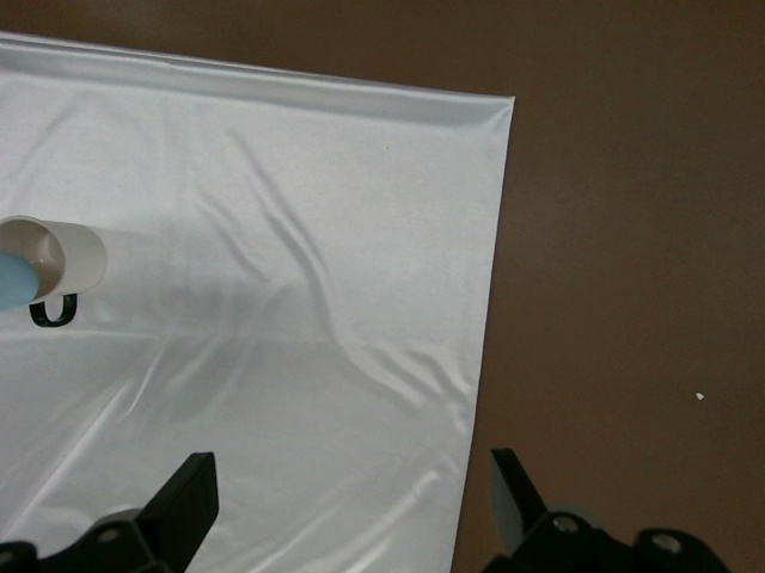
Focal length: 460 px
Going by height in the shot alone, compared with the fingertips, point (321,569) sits lower.
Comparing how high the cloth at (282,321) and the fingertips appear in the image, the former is higher.
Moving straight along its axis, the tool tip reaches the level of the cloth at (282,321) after 43 centimeters.
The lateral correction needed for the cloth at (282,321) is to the left.
